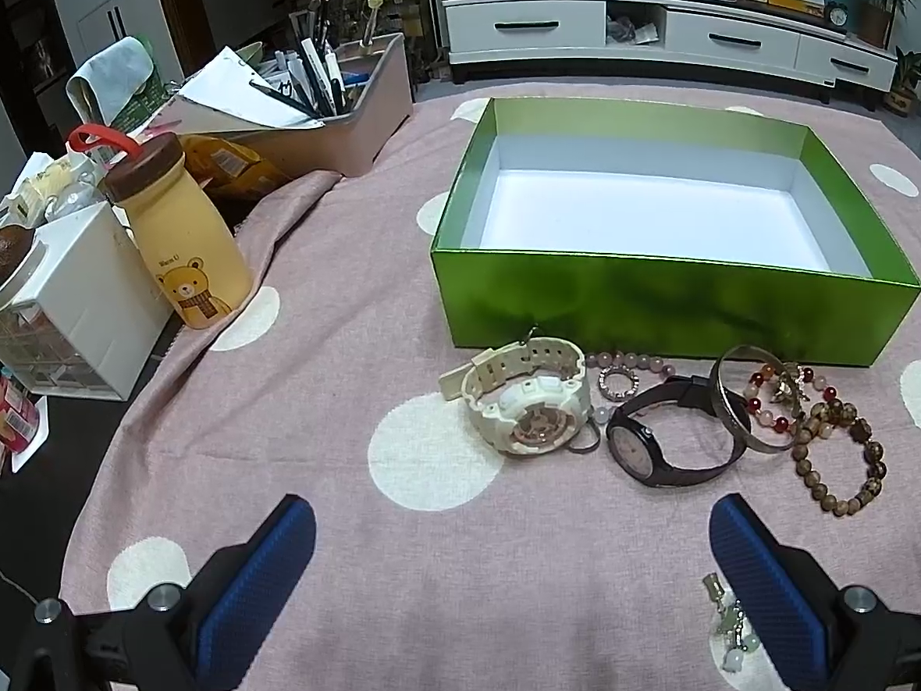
Turning the camera which way, right or left, would fail to move the green box at (x=599, y=222) toward the centre of the frame?
[A] left [B] right
Answer: A
If you flipped this picture across its vertical axis, on which side of the cream watch at (x=538, y=412) would the yellow bear bottle at (x=187, y=247) be: right or left?
[A] right [B] left
Answer: A
Would the yellow bear bottle at (x=187, y=247) have to move rightward in the image to sit directly above or below the cream watch at (x=538, y=412)?
[A] no [B] yes
Answer: B
If you crop this photo a little at a time from the top edge, which of the black watch at (x=629, y=441) or the yellow bear bottle at (x=187, y=247) gets cut off first?
[A] the yellow bear bottle [B] the black watch
Answer: A
